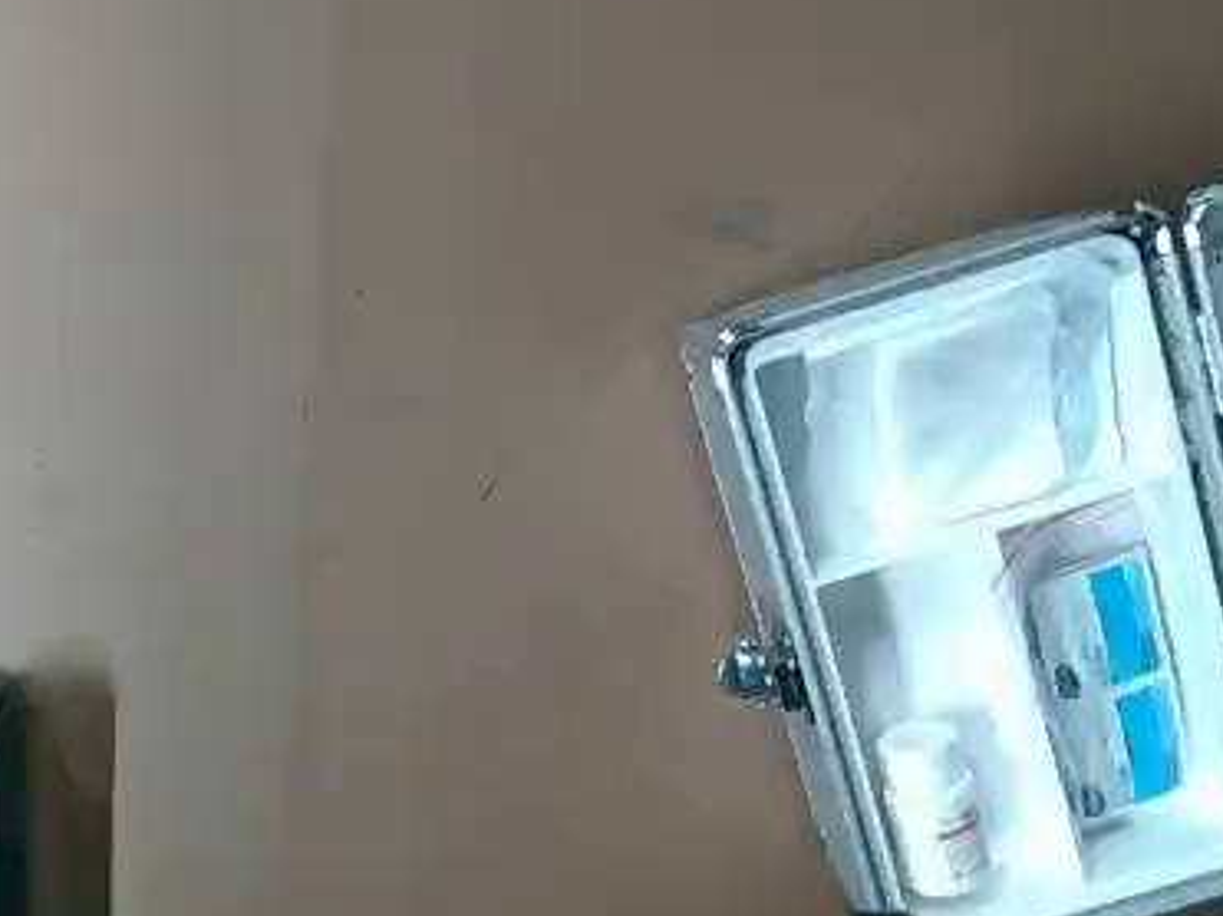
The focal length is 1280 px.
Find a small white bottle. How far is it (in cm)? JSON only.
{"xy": [931, 789], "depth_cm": 46.3}
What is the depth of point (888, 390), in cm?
44.3
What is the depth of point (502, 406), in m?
0.548
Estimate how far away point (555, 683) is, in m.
0.564
